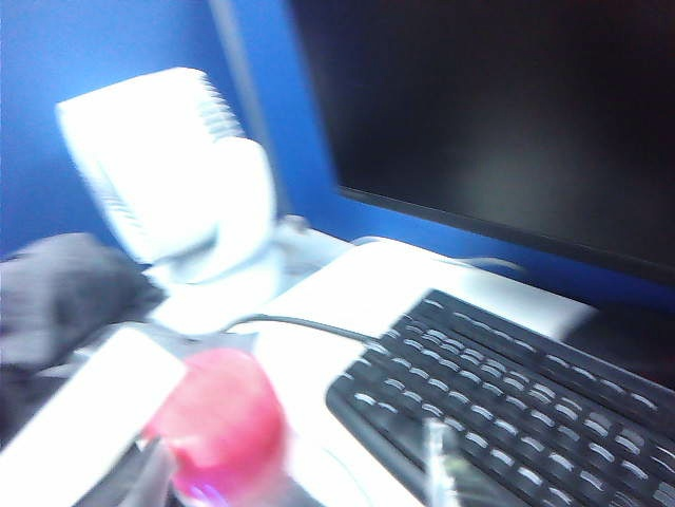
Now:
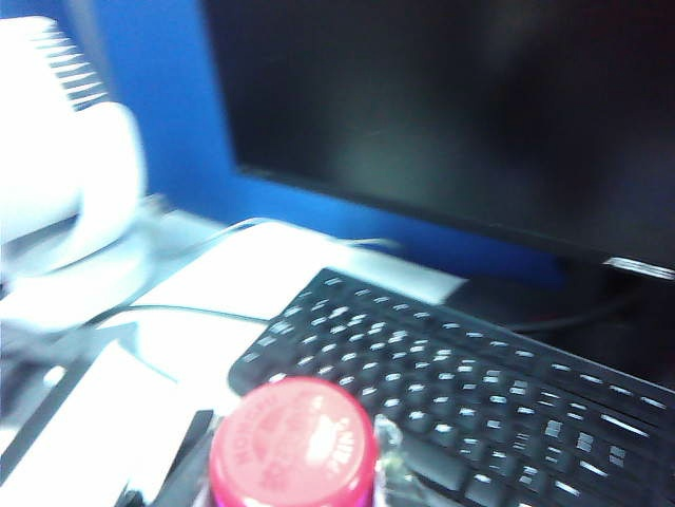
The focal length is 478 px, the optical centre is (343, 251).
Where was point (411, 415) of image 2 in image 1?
[493, 453]
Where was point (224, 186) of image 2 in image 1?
[349, 206]
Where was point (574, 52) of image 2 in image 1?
[654, 51]
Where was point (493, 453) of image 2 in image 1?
out of view
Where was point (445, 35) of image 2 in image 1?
[511, 47]
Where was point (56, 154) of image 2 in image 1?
[197, 184]
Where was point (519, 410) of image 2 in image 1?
[622, 465]
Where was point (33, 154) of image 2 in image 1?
[178, 185]
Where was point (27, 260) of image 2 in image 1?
[184, 271]
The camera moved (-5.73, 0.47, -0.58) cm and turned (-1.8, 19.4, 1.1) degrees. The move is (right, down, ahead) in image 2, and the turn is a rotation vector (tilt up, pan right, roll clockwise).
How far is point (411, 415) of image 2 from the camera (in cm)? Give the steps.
In image 1: (493, 453)
Lens distortion: small
Without the rotation = (493, 453) rotated by (1.8, -19.4, -1.1) degrees = (329, 425)
Disparity in x = 329 - 411 = -82 px
Pixels from centre = 329 - 343 = -14 px
Depth = (focal length * move right - pixels from centre * move ahead) / disparity = (478 * (-5.73) - (-14) * (-0.58)) / (-82) = (-2738.94 - 8.12) / (-82) = -2747.06 / (-82) = 33.5 cm
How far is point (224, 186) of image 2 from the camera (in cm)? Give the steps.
In image 1: (349, 206)
Lens distortion: small
Without the rotation = (349, 206) rotated by (1.8, -19.4, -1.1) degrees = (180, 189)
Disparity in x = 180 - 224 = -44 px
Pixels from centre = 180 - 343 = -163 px
Depth = (focal length * move right - pixels from centre * move ahead) / disparity = (478 * (-5.73) - (-163) * (-0.58)) / (-44) = (-2738.94 - 94.54) / (-44) = -2833.48 / (-44) = 64.4 cm
